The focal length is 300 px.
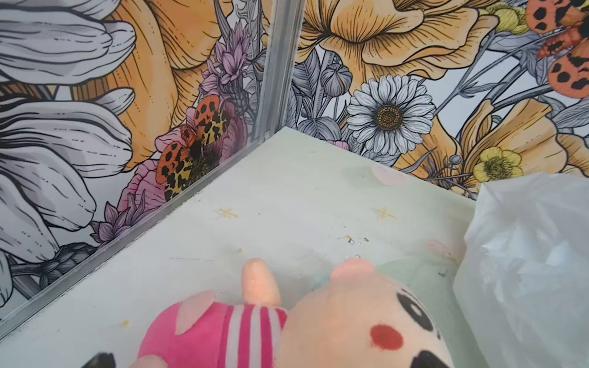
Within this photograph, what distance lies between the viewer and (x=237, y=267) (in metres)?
0.27

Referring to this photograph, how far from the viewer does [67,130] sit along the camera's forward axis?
0.24 metres

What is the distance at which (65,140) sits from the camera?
0.24 m

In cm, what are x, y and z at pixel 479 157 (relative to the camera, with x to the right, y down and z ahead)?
(26.5, -3.5, 47.0)

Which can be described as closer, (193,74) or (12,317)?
(12,317)

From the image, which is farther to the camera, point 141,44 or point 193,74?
point 193,74

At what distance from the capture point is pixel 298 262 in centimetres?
29.3

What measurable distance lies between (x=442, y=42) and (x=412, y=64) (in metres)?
0.04

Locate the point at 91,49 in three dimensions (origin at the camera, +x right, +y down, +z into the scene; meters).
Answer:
(-0.162, -0.100, 0.232)

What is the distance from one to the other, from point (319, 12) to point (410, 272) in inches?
14.42

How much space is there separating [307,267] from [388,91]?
30.7cm

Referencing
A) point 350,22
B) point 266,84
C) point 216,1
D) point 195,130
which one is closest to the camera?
point 216,1

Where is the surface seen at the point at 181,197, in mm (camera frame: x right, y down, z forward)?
(-163, 18, 420)

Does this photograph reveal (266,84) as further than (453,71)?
Yes

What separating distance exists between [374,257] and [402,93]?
261mm

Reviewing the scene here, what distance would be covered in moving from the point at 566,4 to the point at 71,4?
0.49 metres

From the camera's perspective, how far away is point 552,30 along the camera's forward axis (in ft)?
1.26

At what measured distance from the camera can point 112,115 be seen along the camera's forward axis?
0.27 metres

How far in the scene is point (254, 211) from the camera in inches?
13.32

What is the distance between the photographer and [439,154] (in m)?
0.49

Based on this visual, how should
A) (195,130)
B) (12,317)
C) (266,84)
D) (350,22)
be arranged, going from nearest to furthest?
(12,317) < (195,130) < (350,22) < (266,84)

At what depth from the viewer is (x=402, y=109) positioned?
0.48 metres

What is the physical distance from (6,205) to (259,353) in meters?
0.23
